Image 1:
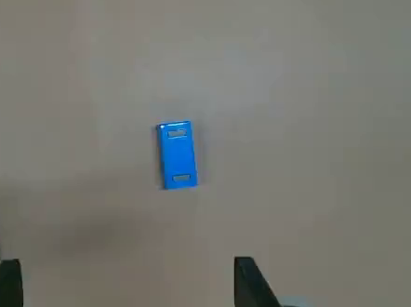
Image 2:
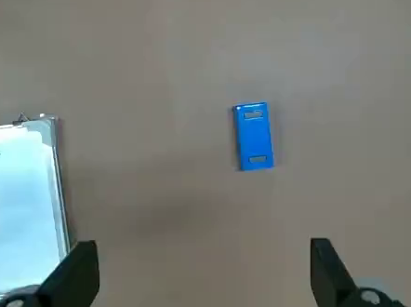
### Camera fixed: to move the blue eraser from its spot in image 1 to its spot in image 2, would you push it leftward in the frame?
no

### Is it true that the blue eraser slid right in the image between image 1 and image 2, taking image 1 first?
yes

